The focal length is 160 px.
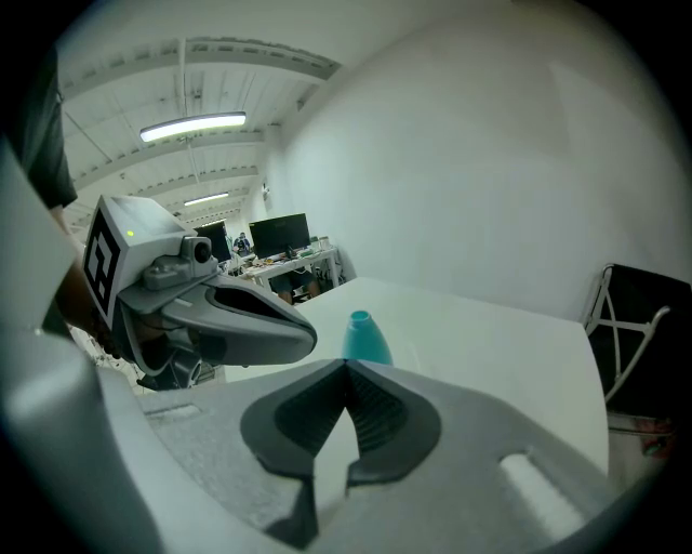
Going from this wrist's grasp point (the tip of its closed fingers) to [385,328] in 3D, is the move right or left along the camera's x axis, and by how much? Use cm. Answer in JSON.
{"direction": "right", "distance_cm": 9.7}

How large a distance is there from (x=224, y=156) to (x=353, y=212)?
3130 mm

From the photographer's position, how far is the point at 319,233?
2.105 meters

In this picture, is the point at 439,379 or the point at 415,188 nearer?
the point at 439,379

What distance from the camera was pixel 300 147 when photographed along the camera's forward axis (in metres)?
1.771

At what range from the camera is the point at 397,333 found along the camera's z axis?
0.351 meters

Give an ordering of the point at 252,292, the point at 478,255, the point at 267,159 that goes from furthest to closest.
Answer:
1. the point at 267,159
2. the point at 478,255
3. the point at 252,292

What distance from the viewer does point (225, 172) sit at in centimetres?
282.6

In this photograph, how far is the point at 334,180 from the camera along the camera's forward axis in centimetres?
156.4

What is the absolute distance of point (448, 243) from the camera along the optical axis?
0.998m

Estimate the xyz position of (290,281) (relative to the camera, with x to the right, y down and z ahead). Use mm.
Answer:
(-698, 38, 1900)

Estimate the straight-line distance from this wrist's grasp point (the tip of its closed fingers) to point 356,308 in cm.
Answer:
38.2

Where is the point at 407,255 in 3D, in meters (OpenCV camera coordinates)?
(0.482, -0.187, 1.282)

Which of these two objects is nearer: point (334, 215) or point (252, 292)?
point (252, 292)

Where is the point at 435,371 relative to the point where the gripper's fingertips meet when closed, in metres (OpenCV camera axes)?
(0.154, 0.104, 0.128)

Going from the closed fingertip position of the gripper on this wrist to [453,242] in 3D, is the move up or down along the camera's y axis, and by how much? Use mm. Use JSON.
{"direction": "up", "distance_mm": 293}

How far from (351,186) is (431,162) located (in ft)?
2.548

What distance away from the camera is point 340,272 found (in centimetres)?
202.0

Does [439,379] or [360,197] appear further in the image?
[360,197]

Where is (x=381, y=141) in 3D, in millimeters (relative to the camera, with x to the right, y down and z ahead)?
(259, -1081, 1043)

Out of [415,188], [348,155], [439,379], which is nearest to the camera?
[439,379]

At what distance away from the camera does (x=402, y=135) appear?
91.2 centimetres

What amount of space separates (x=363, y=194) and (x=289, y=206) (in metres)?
1.567

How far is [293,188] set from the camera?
7.267ft

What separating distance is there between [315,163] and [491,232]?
1.892 m

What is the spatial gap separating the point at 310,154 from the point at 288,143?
693 mm

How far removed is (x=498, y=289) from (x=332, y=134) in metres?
1.977
